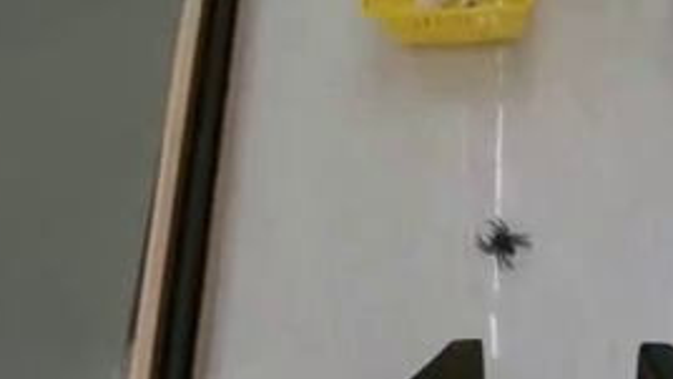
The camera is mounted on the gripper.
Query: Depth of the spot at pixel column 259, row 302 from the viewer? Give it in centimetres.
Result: 53.9
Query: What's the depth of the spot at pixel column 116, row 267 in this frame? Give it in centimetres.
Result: 156.7
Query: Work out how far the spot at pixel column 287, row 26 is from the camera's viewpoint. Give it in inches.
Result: 24.2
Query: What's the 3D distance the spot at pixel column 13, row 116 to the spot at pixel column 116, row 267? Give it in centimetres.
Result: 42.8
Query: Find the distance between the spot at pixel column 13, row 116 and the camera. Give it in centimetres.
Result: 177.6
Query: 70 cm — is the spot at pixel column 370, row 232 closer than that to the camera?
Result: yes
